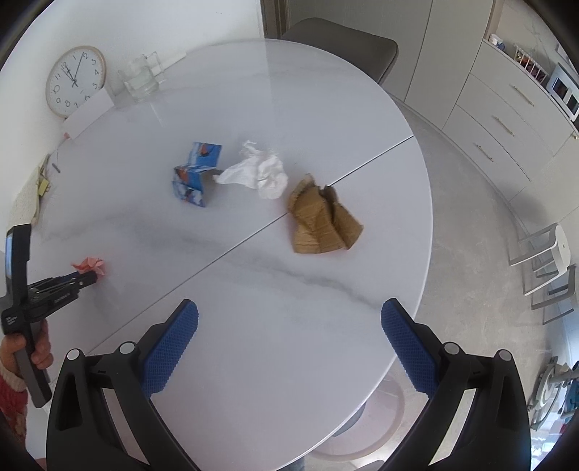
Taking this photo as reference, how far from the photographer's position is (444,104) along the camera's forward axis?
1.12 meters

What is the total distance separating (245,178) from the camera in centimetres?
25.4

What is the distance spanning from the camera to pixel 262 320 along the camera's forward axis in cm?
21.4

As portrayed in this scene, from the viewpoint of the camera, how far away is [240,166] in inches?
9.84

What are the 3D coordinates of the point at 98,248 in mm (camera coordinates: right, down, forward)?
(-296, 16, 254)

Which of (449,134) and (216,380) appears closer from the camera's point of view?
(216,380)

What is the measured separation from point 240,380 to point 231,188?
0.23m

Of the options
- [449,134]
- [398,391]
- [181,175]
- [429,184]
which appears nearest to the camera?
[181,175]

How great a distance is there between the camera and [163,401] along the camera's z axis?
17.5cm

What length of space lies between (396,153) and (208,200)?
27.9 cm

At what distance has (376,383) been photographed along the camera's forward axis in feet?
0.59

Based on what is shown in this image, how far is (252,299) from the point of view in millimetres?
222

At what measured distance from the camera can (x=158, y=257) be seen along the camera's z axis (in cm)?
24.4

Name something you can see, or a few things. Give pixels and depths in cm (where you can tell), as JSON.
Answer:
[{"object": "wall clock", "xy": [74, 82]}, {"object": "pink paper", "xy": [89, 265]}, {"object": "white tissue wad", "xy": [261, 172], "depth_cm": 25.3}, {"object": "glass container", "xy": [141, 78]}, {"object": "grey chair", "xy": [340, 47]}, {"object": "white stool", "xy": [562, 249]}]

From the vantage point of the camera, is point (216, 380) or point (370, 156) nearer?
point (216, 380)

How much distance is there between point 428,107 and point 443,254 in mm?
1167

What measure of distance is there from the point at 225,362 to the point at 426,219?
0.957 feet

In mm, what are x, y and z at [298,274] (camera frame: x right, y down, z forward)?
(9, 38, 230)
